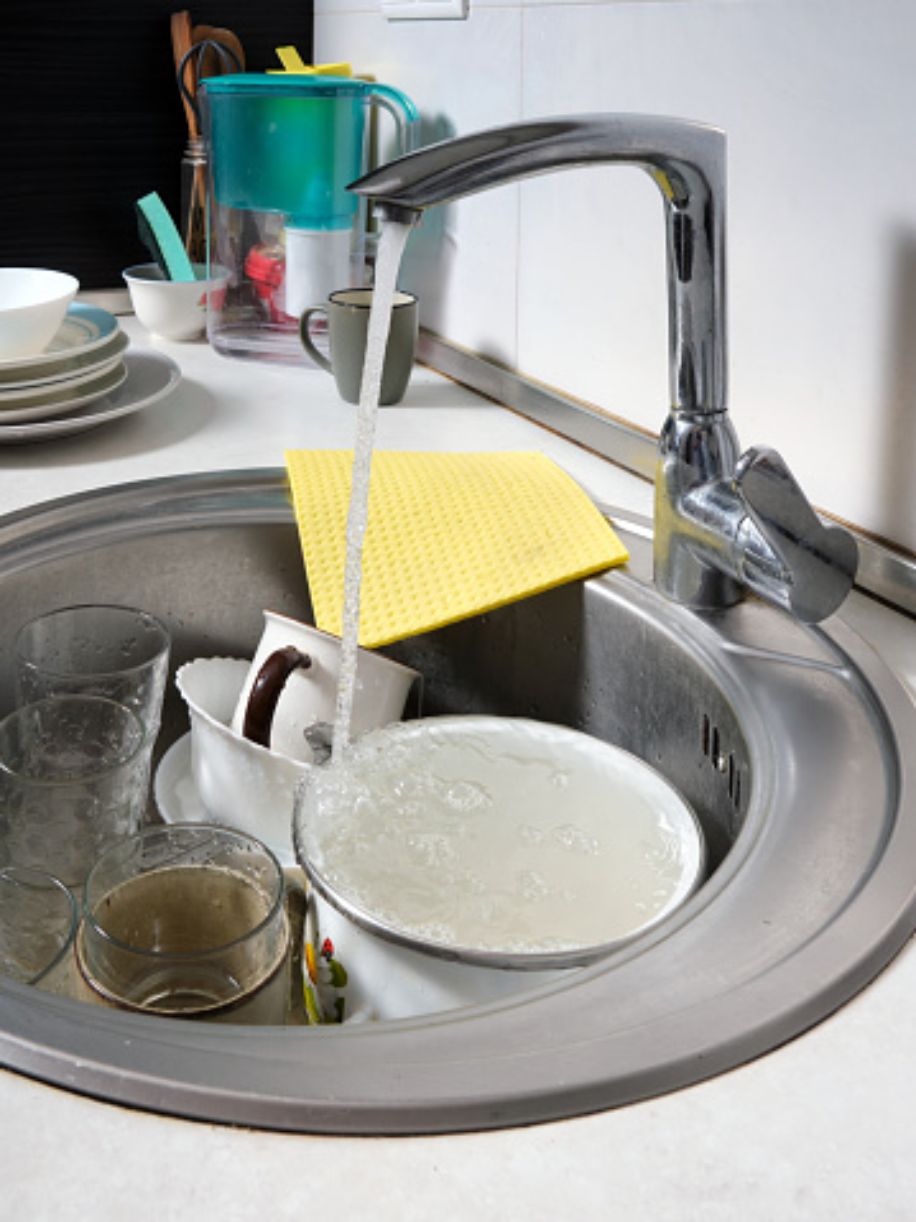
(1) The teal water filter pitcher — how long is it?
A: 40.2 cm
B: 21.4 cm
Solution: B
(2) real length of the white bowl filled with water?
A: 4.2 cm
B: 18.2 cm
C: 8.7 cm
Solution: B
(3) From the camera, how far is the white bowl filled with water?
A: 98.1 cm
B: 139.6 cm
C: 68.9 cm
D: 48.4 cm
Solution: A
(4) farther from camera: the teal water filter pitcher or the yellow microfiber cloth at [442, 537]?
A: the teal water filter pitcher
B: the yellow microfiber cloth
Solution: A
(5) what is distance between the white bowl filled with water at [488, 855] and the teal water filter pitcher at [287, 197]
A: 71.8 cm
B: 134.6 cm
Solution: A
